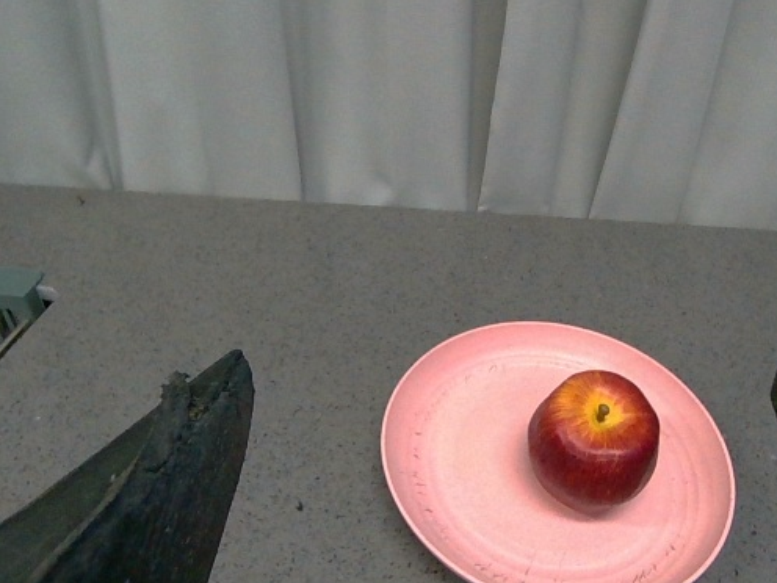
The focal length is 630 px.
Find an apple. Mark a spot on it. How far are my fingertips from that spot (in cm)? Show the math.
Where the fingertips would meet: at (511, 371), depth ≈ 10.2 cm
Apple: at (594, 428), depth ≈ 36.1 cm
Ahead = object depth − fingertip depth = 36.1 − 10.2 = 25.9 cm
Right of the fingertips ≈ 7.4 cm
Down from the fingertips ≈ 8.0 cm
Total distance = √(ahead² + right² + down²) = √(25.9² + 7.4² + 8.0²) = 28.1 cm
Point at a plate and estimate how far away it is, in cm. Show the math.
Position in the image: (469, 494)
Edges: (396, 388), (719, 549)
Span in pixels = √((719 − 396)² + (549 − 388)²) = 361 px
Real span ≈ 22.1 cm
Distance from the camera = focal length × real span / span in pixels = 630 × 22.1 / 361 = 38.6 cm
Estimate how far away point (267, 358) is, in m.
0.497
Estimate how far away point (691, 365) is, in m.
0.517
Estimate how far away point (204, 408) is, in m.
0.081
